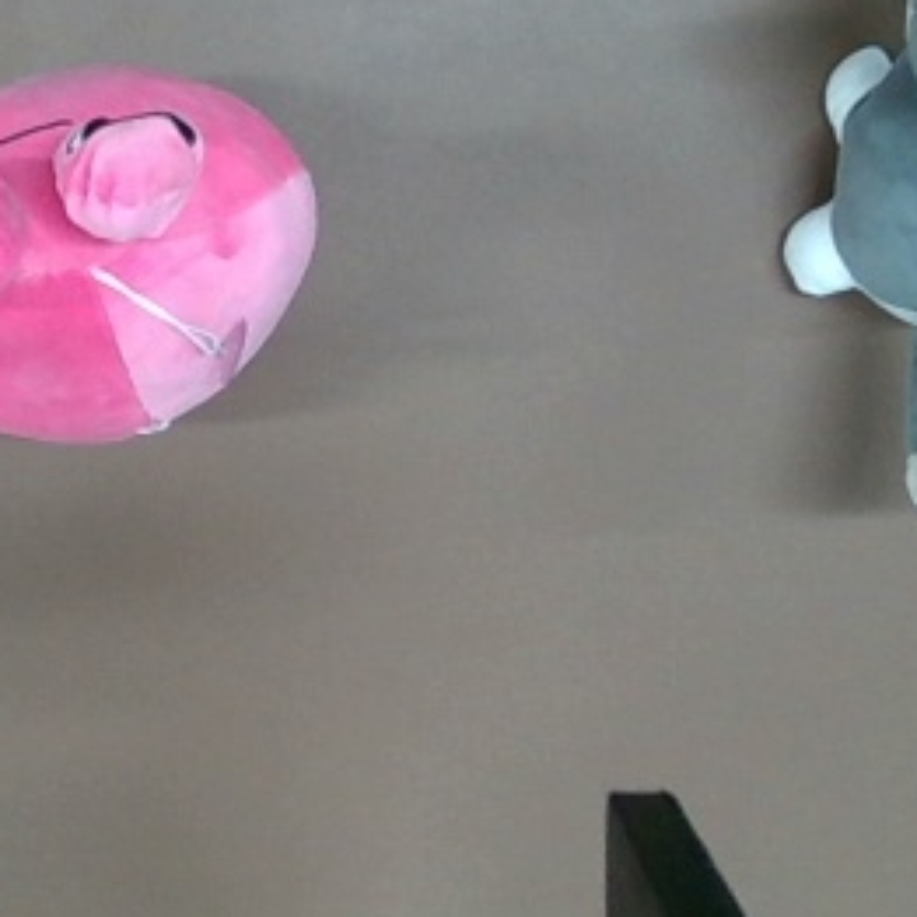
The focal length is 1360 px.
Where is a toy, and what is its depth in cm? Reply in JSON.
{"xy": [85, 243], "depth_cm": 47.1}
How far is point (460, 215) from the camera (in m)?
0.622
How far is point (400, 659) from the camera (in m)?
0.656
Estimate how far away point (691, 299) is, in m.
0.628
